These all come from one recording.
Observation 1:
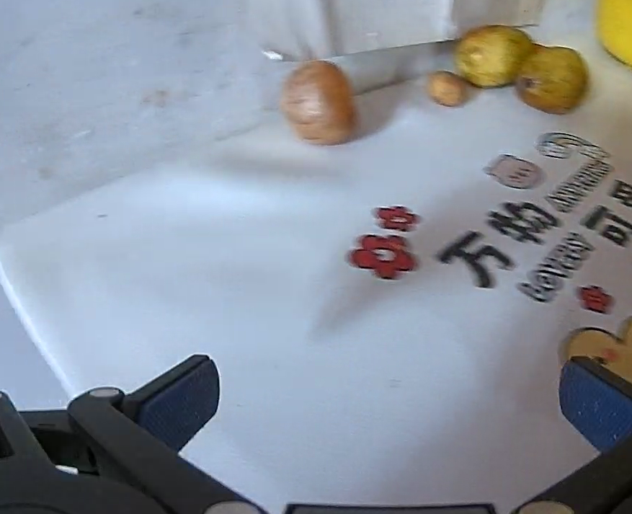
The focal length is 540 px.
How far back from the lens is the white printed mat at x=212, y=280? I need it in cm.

About 23.1 cm.

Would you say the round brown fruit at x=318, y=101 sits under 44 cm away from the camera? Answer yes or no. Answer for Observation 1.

Yes.

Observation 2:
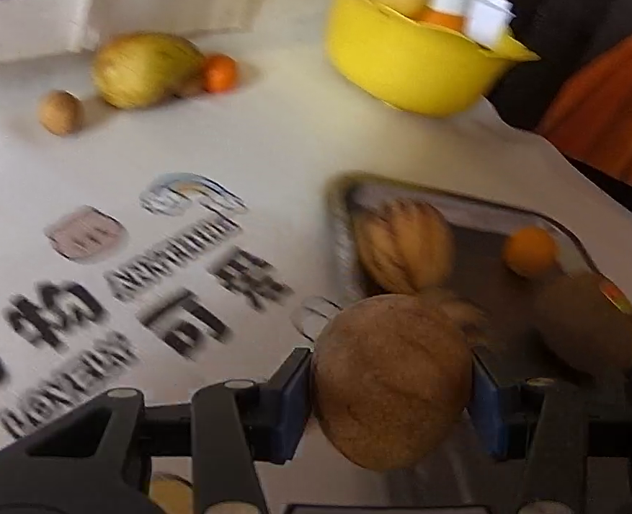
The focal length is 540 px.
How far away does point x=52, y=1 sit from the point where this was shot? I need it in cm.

About 26.9 cm.

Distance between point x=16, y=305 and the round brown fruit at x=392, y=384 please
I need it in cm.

About 16.5 cm.

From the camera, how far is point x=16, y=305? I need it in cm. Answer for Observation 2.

About 20.2 cm.

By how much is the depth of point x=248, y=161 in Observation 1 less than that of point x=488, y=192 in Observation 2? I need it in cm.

12.3 cm.

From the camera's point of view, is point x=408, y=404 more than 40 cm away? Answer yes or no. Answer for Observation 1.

No.

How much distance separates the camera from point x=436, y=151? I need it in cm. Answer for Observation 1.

About 32.5 cm.

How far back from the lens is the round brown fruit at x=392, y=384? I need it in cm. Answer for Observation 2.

About 12.7 cm.

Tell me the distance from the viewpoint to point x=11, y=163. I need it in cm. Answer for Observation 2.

About 26.1 cm.

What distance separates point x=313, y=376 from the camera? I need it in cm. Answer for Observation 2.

About 13.7 cm.

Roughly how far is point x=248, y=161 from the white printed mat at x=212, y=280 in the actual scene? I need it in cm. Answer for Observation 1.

About 9.3 cm.

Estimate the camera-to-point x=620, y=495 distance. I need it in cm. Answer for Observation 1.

About 5.8 cm.

